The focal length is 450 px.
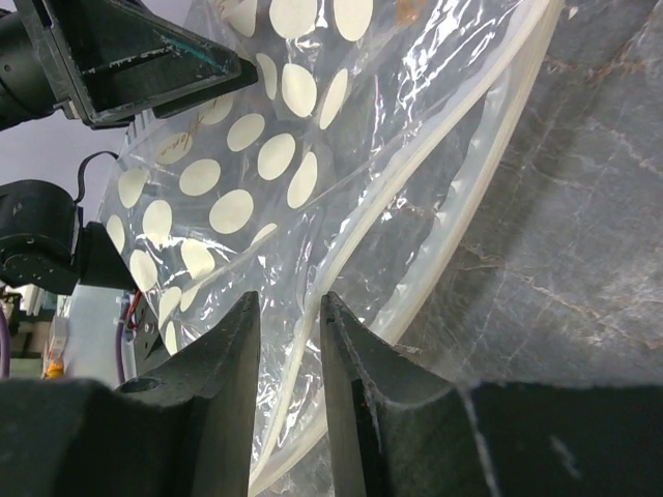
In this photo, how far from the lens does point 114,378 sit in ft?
1.606

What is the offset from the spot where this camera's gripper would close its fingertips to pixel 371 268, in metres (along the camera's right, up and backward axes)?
(0.032, 0.008, -0.056)

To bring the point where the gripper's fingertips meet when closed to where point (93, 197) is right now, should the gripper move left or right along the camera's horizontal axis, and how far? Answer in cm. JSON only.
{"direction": "left", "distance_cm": 36.7}

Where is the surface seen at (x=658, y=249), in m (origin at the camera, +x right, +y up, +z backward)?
(0.084, 0.000, -0.122)

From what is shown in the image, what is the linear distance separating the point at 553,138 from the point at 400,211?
6.7 cm

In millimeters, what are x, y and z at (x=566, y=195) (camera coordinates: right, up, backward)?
(71, 16, -142)

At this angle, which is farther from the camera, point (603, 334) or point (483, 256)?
point (483, 256)

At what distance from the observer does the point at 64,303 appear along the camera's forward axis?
2.795 ft

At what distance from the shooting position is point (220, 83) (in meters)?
0.248

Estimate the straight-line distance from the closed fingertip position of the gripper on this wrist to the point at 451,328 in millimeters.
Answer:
60

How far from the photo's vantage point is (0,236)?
12.76 inches

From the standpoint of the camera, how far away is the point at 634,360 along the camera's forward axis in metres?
0.121

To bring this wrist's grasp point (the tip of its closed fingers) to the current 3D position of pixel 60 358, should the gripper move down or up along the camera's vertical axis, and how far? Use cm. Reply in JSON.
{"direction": "down", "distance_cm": 17.7}

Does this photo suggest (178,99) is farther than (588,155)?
Yes

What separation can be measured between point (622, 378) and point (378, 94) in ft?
0.481

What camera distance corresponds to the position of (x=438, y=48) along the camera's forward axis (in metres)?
0.188

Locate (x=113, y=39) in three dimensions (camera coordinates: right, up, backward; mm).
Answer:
(-111, 107, -219)

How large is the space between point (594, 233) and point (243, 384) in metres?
0.106

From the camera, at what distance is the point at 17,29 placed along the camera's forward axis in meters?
0.231

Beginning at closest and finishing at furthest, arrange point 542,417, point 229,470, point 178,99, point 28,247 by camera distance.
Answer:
point 542,417, point 229,470, point 178,99, point 28,247

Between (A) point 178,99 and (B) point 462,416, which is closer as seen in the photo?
(B) point 462,416

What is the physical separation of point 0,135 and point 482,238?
2.293 feet

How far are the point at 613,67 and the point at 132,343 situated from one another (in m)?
0.445

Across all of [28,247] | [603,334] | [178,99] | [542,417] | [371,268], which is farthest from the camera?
[28,247]

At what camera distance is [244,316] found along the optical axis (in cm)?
11.7

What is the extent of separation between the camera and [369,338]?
0.337 feet

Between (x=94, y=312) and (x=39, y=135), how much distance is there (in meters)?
0.272
